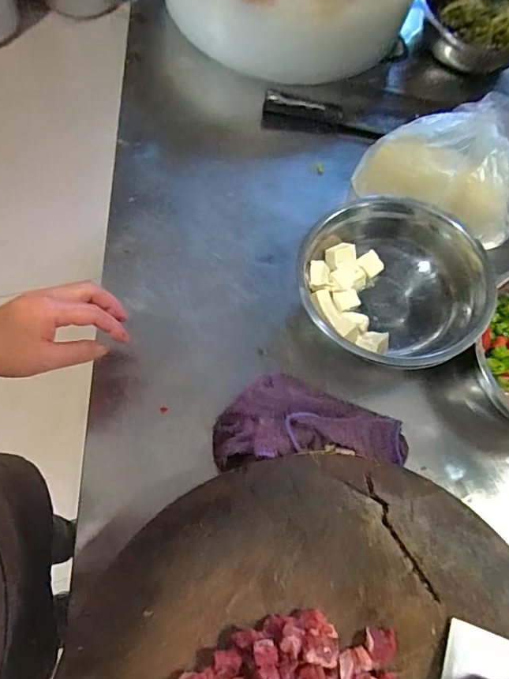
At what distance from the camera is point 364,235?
571mm

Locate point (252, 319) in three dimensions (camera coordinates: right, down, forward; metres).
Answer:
(-0.004, -0.022, 0.539)

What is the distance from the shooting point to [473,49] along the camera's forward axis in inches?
29.26

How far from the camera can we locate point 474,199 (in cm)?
52.1

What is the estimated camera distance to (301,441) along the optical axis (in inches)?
17.65

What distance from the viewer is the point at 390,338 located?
53.5cm

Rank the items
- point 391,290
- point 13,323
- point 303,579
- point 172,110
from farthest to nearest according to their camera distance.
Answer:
point 172,110
point 391,290
point 303,579
point 13,323

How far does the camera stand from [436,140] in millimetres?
527

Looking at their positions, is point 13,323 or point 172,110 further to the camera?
point 172,110

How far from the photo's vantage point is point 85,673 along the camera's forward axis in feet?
1.12

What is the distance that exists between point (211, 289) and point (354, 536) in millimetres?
304

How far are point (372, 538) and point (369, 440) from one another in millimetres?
94

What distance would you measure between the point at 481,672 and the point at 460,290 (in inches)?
13.45

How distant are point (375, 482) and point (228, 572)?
156mm

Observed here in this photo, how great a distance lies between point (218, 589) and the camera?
1.252 ft

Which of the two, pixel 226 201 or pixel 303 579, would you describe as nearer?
pixel 303 579

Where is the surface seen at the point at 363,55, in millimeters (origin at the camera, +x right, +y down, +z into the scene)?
(162, -425, 729)

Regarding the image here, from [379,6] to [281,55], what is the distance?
13.8cm

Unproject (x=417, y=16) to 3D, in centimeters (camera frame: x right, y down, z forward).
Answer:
(25.3, -50.3, 76.4)

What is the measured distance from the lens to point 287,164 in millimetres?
667

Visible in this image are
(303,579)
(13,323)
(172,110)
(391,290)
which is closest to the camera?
(13,323)

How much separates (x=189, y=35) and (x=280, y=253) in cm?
35.4
